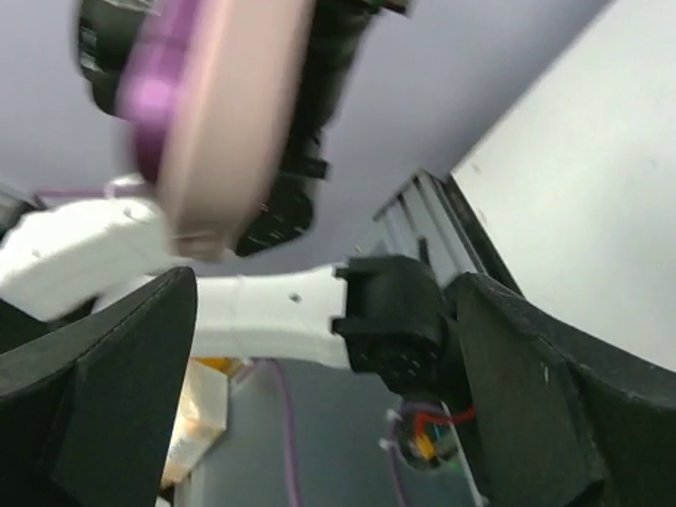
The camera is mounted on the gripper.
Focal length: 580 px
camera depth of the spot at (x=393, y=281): 426 millimetres
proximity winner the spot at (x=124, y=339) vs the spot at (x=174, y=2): the spot at (x=174, y=2)
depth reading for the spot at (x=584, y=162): 503 millimetres
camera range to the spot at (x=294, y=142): 278 millimetres
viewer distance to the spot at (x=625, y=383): 78 millimetres
